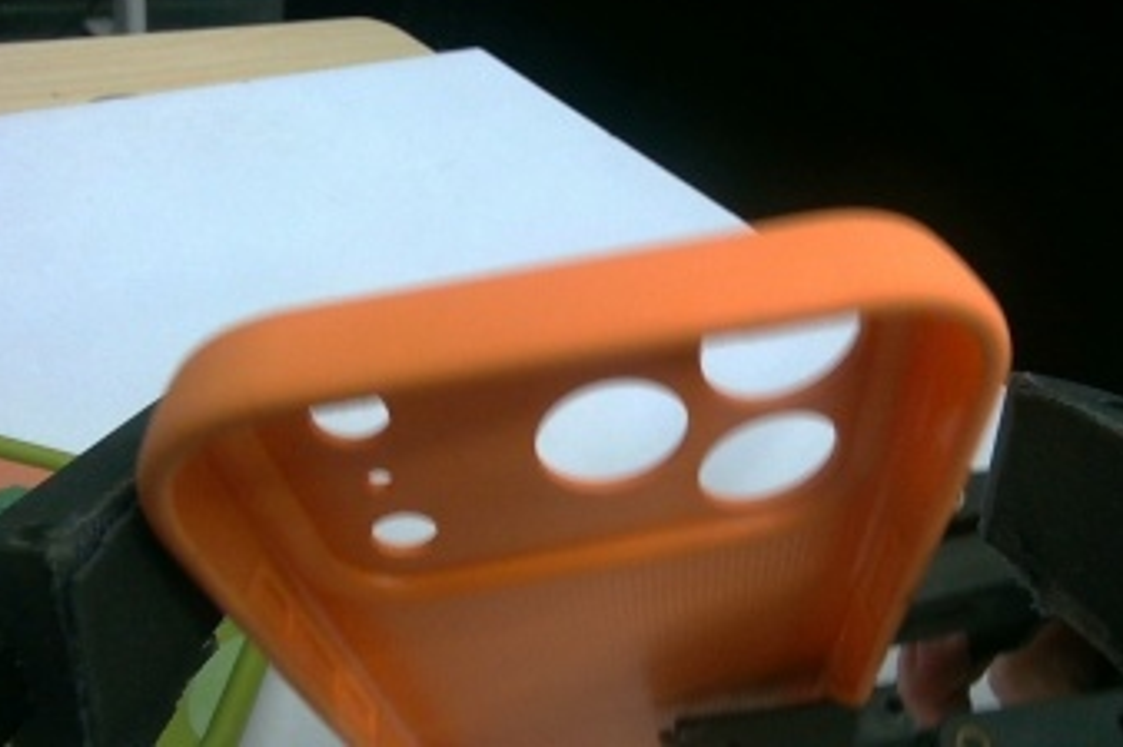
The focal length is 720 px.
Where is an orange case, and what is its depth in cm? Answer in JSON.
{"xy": [619, 629], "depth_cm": 10.1}
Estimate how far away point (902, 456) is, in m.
0.08
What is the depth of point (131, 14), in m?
1.55
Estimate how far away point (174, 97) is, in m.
0.35
